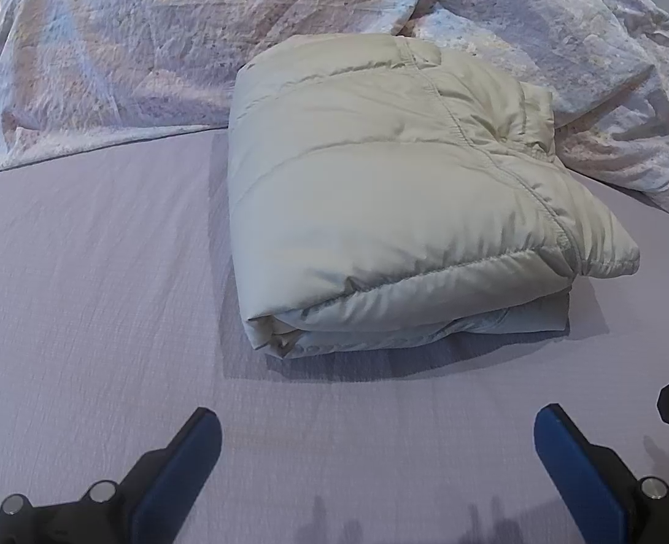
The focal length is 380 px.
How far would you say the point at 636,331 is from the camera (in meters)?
0.298

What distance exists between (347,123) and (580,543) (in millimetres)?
333

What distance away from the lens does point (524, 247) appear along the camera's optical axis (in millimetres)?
193

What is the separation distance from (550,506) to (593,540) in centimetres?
19.2

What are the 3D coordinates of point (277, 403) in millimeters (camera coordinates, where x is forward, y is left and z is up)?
(227, 38, -82)

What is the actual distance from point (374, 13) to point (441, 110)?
226mm

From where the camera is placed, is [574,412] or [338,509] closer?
[338,509]

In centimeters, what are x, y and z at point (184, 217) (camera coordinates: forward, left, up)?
(31.6, 13.4, 5.0)

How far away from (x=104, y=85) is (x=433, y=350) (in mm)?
451

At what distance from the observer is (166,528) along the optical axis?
2.60 inches

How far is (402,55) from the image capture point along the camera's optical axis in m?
0.280

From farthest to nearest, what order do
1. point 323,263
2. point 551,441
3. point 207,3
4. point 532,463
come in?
point 207,3 → point 532,463 → point 323,263 → point 551,441

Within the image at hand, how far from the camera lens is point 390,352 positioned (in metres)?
0.259

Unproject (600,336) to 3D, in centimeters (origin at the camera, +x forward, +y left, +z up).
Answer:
(28.9, -25.0, -5.7)

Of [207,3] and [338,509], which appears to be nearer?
[338,509]

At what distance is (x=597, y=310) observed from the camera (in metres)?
0.309

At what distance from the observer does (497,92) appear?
0.280 meters

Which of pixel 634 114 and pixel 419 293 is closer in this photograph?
pixel 419 293

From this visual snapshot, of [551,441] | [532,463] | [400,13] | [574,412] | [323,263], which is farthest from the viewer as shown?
[400,13]

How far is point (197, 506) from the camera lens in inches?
7.09

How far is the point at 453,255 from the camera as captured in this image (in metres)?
0.187

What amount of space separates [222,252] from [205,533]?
0.678 feet

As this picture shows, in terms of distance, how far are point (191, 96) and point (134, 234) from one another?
0.585 feet
